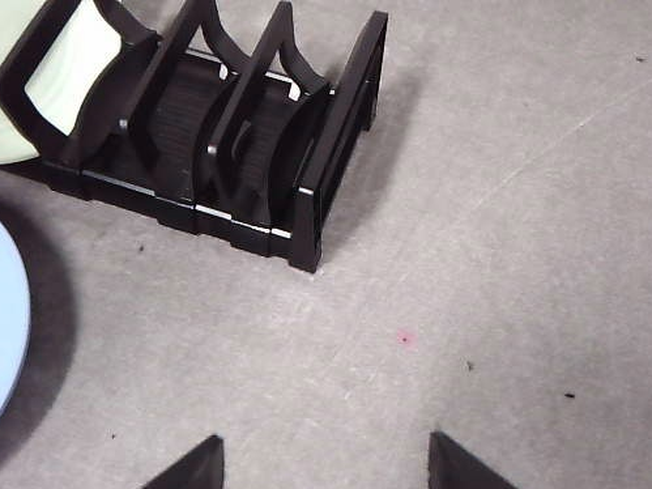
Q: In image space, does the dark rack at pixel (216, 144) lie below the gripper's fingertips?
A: No.
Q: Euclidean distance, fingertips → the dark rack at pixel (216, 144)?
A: About 189 millimetres.
